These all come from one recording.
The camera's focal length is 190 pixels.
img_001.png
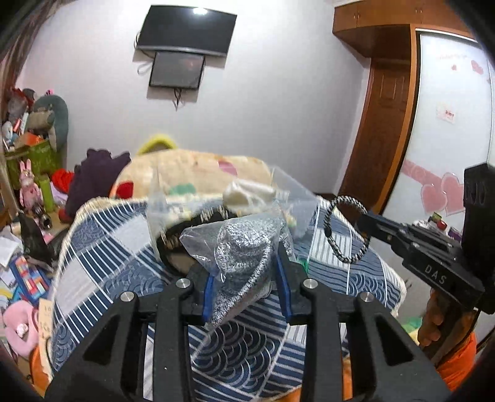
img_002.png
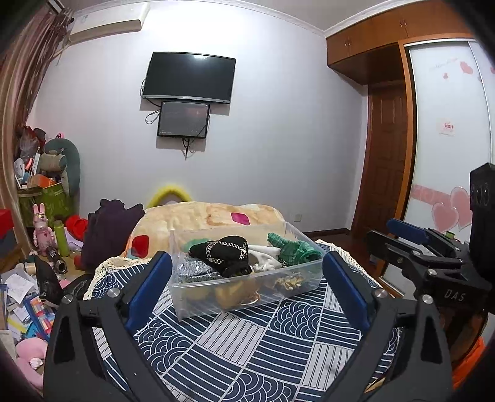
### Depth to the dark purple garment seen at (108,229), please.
58.8 cm

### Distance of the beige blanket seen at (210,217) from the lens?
80.9 cm

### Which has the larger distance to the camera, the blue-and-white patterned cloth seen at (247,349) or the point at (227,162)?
the point at (227,162)

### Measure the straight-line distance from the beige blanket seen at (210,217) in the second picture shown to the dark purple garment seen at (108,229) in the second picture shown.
44.1 cm

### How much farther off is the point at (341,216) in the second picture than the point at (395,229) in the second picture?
207.8 cm

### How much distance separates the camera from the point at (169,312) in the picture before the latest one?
5.7 cm

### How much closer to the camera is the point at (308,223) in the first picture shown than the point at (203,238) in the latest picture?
6.2 cm

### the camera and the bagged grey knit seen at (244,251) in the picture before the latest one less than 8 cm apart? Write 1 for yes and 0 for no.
0

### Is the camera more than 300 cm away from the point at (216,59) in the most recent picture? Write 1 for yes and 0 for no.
0

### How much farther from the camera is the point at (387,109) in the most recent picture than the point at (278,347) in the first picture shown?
144.3 cm

